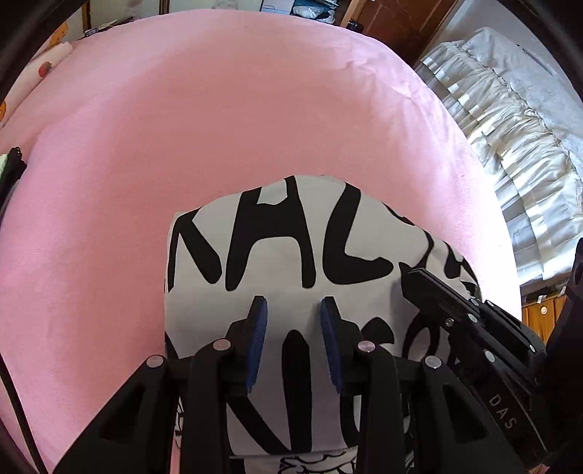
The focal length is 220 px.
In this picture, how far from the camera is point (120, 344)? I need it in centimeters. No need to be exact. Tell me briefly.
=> Point (120, 344) appears at a camera distance of 15 cm.
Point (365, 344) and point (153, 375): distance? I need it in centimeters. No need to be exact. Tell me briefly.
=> In the real scene, point (365, 344) and point (153, 375) are separated by 8 cm, point to point.
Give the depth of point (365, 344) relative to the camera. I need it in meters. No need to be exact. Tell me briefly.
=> Point (365, 344) sits 0.08 m from the camera.
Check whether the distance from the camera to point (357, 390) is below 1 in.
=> no
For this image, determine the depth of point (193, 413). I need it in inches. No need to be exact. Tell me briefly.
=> Point (193, 413) sits 2 in from the camera.
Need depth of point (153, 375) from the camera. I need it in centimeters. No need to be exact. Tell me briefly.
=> The distance from the camera to point (153, 375) is 6 cm.
